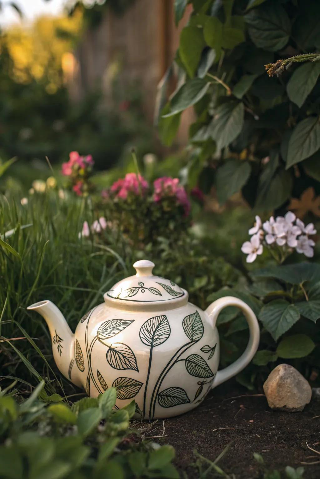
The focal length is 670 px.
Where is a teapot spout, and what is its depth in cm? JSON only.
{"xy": [58, 337], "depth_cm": 73.1}
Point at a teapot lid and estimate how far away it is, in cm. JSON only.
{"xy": [145, 286], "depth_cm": 70.6}
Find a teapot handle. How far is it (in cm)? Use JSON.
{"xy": [252, 338], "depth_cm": 74.2}
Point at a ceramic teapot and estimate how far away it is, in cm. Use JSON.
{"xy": [146, 344], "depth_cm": 67.7}
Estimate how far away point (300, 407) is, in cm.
72.9
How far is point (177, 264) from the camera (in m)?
0.909
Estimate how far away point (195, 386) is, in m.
0.699
